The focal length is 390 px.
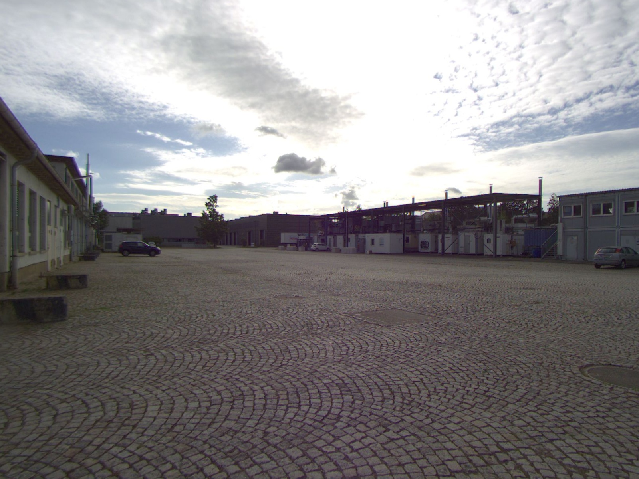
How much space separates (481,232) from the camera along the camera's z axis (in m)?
47.1

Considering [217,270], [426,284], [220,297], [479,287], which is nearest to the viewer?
[220,297]

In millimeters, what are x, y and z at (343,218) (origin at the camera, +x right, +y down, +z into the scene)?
(4916, -4115, 79202)

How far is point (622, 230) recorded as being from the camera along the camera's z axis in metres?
31.5

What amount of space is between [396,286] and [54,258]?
19.1 meters

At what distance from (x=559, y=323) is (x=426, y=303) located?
8.63ft

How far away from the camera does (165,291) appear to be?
36.0ft

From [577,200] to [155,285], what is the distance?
36289 millimetres

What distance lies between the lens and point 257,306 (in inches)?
332

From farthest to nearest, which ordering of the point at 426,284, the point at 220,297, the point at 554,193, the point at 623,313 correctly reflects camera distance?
the point at 554,193 > the point at 426,284 > the point at 220,297 > the point at 623,313

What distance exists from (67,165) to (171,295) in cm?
2766

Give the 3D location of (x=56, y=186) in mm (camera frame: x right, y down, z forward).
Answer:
(-13451, -2612, 20508)

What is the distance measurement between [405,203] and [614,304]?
52.2m

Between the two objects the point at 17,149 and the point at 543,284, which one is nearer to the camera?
the point at 17,149

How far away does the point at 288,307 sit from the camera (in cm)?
846

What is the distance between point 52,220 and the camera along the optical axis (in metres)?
21.0

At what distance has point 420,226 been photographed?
56790 millimetres

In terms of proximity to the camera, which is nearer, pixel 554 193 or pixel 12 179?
pixel 12 179

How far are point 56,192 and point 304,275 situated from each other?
15.4 metres

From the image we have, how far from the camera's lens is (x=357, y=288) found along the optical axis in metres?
11.9

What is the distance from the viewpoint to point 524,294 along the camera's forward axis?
34.6ft

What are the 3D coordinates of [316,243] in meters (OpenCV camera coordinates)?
(-0.53, 0.72, 74.07)

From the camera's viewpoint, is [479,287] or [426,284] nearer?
[479,287]
